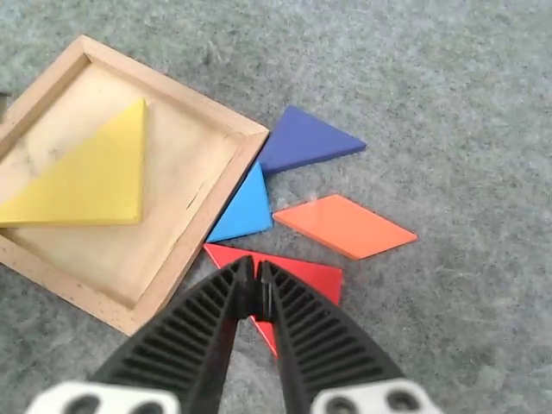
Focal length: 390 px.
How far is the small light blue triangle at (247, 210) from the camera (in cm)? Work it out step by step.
Physical size ≈ 2.4 cm
Edges: (231, 200), (272, 226)
Size in pixels = sqrt((272 - 231)^2 + (226 - 200)^2) = 49 px
Depth = focal length * physical size / size in pixels = 390 * 2.4 / 49 = 19.1 cm
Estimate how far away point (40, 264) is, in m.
0.179
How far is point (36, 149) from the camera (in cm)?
20.2
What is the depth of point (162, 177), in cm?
20.2
